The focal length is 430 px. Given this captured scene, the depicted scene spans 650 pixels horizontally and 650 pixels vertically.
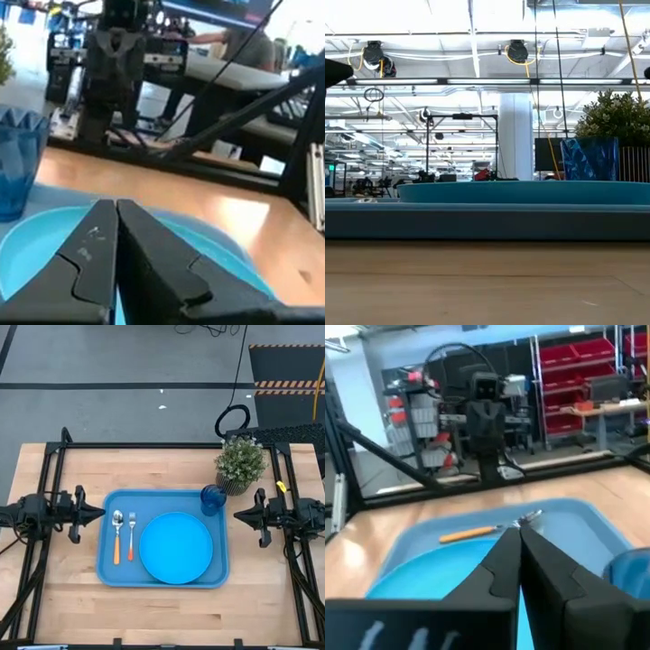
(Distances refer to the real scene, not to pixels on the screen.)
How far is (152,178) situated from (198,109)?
399mm

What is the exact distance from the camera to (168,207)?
63.6 centimetres

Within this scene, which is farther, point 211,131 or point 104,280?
point 211,131

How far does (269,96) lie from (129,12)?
12.81 inches

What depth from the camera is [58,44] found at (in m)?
0.556

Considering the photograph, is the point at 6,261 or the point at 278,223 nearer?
the point at 6,261

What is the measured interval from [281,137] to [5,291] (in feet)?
2.638

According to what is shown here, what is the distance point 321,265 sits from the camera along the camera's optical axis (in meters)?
0.605

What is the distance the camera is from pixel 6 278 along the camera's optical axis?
0.345 meters

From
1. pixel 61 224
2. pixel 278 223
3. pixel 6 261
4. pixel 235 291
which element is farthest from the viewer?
pixel 278 223

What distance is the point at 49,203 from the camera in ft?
1.671

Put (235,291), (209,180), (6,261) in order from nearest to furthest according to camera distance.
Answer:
(235,291) < (6,261) < (209,180)

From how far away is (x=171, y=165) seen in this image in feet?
2.580

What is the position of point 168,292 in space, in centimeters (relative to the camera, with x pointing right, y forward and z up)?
(0.1, 6.4, -1.9)

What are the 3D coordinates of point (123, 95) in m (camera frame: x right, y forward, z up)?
(-0.067, 0.717, 0.114)

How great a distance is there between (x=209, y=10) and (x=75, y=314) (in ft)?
4.519

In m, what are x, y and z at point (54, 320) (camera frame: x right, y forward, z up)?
(-0.009, 0.034, -0.013)

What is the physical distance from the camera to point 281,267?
1.839 ft

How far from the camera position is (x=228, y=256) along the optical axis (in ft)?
1.550

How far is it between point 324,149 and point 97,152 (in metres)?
0.497

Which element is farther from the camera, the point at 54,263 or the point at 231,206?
the point at 231,206

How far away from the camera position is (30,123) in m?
0.471

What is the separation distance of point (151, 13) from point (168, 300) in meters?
0.562
